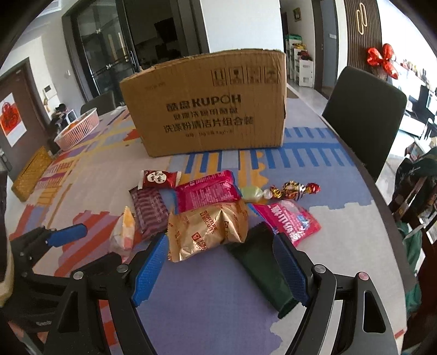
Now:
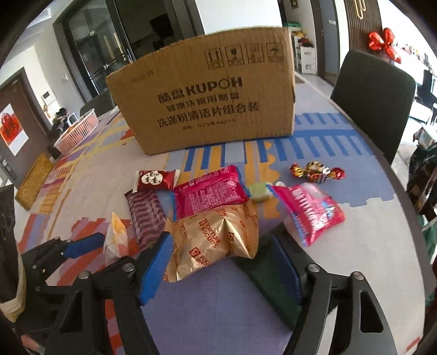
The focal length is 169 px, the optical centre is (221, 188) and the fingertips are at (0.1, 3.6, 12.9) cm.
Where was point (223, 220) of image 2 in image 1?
[220, 211]
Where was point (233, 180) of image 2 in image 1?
[228, 183]
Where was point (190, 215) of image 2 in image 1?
[191, 209]
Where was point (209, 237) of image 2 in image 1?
[208, 224]
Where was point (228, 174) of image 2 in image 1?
[224, 177]
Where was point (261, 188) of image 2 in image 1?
[252, 190]
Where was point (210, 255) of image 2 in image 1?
[208, 240]
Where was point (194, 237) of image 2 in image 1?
[195, 224]
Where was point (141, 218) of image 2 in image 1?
[145, 211]
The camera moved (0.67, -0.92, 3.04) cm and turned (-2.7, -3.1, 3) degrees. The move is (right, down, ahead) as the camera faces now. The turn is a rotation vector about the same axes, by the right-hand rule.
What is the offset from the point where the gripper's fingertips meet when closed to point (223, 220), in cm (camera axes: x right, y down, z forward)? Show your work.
Match in image 1: (220, 211)
Lens distortion: small
Without the rotation = (220, 211) rotated by (2.7, 3.1, -3) degrees = (230, 203)
Parallax in y = 203 - 220 = -17 px
Pixels from centre = 203 - 188 = 15 px
Depth = (focal length * move down - pixels from centre * move ahead) / parallax = (169 * (-0.92) - 15 * 3.04) / (-17) = (-155.48 - 45.6) / (-17) = -201.08 / (-17) = 11.8 cm
Right of the camera = (x - centre x) * depth / focal length = (223 - 221) * 11.8 / 169 = 0.1 cm
Down from the camera = (y - centre y) * depth / focal length = (220 - 188) * 11.8 / 169 = 2.2 cm
Offset = (right, down, depth) - fingertips = (0.1, 2.2, 11.8) - (0.1, 3.6, 12.9) = (0.0, -1.4, -1.1) cm
Between the fingers? maybe
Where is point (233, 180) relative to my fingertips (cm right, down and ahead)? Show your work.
Match in image 1: (228, 183)
Lens distortion: small
Without the rotation = (228, 183) rotated by (2.7, 3.1, -3) degrees = (237, 174)
Parallax in y = 174 - 180 = -6 px, too small to triangulate
Estimated depth ≈ 17.3 cm
Right of the camera = (x - centre x) * depth / focal length = (233 - 221) * 17.3 / 169 = 1.2 cm
Down from the camera = (y - centre y) * depth / focal length = (180 - 188) * 17.3 / 169 = -0.8 cm
Offset = (right, down, depth) - fingertips = (1.2, -0.8, 17.3) - (0.1, 3.6, 12.9) = (1.1, -4.4, 4.4) cm
Between the fingers? no
